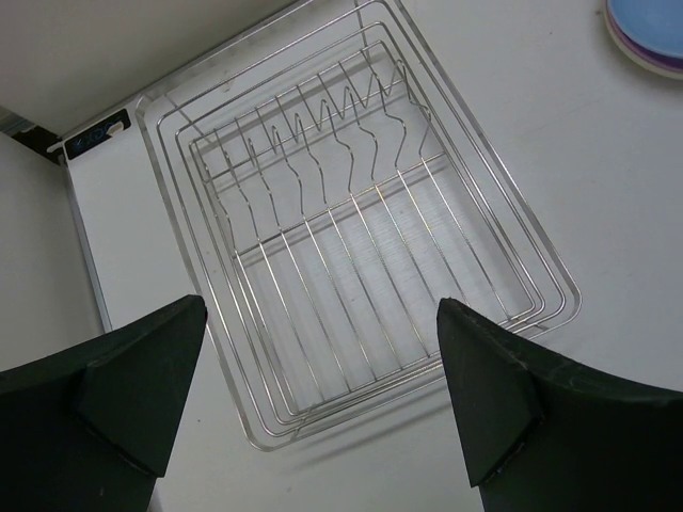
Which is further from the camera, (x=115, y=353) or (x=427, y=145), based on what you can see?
(x=427, y=145)

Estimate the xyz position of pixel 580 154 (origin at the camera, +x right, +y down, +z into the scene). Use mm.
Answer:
(271, -116, 456)

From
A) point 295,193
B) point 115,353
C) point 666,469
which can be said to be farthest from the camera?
point 295,193

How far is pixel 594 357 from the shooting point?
0.415m

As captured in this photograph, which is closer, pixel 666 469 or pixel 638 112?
pixel 666 469

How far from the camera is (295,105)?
1.777 ft

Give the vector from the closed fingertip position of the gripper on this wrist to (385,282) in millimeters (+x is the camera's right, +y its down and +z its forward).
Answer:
(64, 8, 324)

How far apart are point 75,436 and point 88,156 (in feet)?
2.096

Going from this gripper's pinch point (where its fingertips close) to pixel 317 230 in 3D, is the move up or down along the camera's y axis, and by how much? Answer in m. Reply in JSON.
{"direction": "up", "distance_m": 0.052}

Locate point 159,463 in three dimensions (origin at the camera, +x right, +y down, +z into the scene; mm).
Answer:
(-48, 56, 114)

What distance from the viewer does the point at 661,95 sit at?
1.475 feet

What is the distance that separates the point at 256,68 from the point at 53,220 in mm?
359

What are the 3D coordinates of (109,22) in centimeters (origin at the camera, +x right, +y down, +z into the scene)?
(-27.8, -29.4, 51.4)

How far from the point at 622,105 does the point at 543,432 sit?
0.516 meters

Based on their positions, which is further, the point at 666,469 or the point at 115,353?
the point at 115,353

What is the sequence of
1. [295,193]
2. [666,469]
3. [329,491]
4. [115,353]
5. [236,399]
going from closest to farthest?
[666,469] → [115,353] → [329,491] → [236,399] → [295,193]

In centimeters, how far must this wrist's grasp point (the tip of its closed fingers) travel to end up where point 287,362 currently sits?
34.9

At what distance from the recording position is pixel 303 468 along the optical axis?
1.494 feet

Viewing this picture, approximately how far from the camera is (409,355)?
1.488 ft

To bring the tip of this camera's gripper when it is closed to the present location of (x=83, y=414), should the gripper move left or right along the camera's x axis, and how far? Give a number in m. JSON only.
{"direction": "left", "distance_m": 0.043}

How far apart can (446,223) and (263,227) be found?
8.64 inches

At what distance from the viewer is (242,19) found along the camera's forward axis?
1.909 feet

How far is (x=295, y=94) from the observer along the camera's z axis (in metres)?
0.545

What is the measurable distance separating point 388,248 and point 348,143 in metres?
0.142

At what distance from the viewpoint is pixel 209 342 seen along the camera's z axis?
50.6 cm

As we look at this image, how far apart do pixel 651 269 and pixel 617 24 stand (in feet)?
0.882

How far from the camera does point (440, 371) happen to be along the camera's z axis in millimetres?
446
